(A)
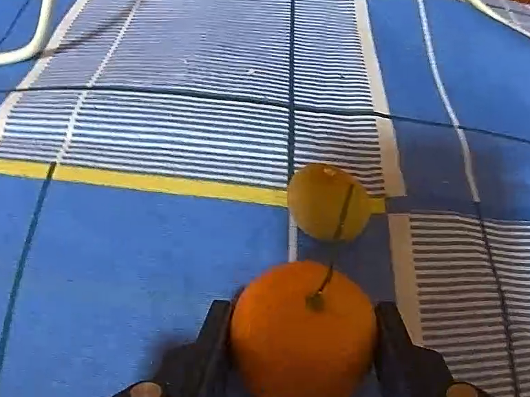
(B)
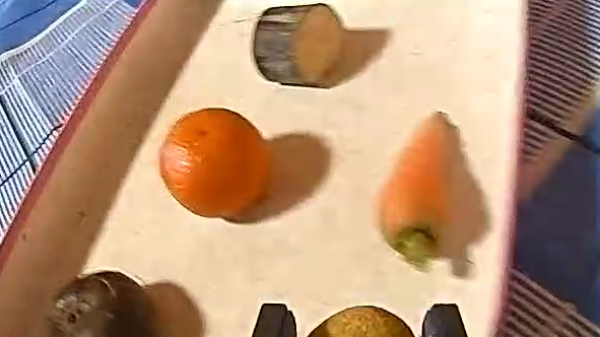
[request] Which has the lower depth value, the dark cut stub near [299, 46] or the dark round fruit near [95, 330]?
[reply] the dark round fruit
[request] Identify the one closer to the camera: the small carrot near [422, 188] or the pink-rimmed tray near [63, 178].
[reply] the small carrot
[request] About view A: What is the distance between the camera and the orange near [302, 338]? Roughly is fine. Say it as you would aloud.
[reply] ten centimetres
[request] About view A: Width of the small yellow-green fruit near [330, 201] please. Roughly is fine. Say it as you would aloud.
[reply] three centimetres
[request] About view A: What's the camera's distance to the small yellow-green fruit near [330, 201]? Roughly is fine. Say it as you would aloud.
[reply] fourteen centimetres
